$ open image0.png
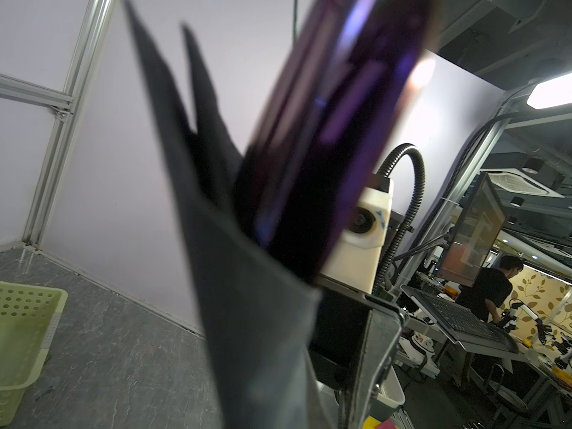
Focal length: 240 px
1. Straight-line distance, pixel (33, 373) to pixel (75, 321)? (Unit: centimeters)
21.3 centimetres
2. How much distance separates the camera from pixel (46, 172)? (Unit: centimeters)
63.5 centimetres
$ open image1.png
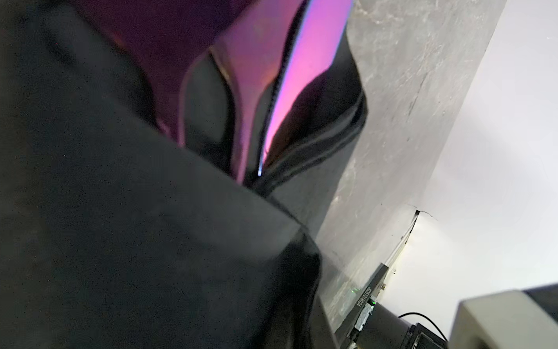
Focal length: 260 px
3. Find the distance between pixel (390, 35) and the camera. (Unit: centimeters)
10.9 centimetres
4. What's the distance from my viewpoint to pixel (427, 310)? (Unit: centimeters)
64.6 centimetres
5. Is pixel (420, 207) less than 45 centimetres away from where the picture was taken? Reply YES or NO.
NO
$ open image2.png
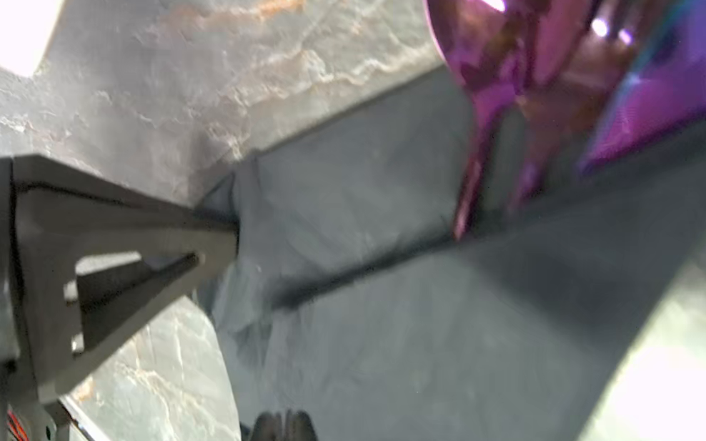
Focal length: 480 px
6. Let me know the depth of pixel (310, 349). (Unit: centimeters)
17.3 centimetres
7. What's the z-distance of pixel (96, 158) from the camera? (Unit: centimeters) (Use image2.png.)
23.2 centimetres
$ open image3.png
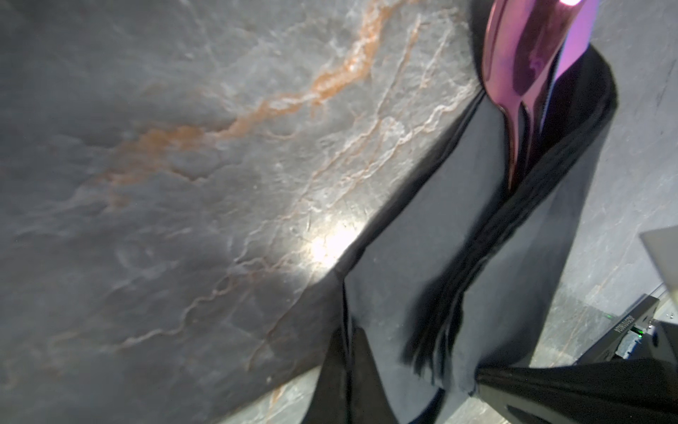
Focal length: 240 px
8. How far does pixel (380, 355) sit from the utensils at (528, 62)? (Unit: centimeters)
12.7 centimetres
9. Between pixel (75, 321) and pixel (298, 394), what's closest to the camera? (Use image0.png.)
pixel (298, 394)
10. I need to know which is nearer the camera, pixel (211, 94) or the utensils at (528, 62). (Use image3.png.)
pixel (211, 94)
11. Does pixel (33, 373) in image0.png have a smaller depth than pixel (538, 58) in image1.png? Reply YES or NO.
YES
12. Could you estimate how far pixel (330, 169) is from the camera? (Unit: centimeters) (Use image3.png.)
7.7 centimetres
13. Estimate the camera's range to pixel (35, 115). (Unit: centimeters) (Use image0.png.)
55.3 centimetres
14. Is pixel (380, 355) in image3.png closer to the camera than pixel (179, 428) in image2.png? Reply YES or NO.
YES
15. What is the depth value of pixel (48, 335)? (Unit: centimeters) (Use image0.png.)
39.7 centimetres
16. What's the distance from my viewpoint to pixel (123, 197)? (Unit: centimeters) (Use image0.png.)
67.7 centimetres
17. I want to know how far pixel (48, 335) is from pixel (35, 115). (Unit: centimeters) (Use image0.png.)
49.7 centimetres
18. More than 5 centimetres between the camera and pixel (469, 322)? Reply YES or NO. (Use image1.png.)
YES
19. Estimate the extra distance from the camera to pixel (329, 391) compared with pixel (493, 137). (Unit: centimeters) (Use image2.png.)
4.0 centimetres
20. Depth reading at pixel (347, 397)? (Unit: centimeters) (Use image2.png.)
17.1 centimetres
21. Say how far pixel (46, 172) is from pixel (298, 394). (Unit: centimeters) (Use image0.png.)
89.8 centimetres
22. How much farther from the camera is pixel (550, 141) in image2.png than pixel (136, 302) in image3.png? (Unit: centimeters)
6.5 centimetres
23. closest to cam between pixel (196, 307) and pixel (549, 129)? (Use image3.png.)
pixel (196, 307)
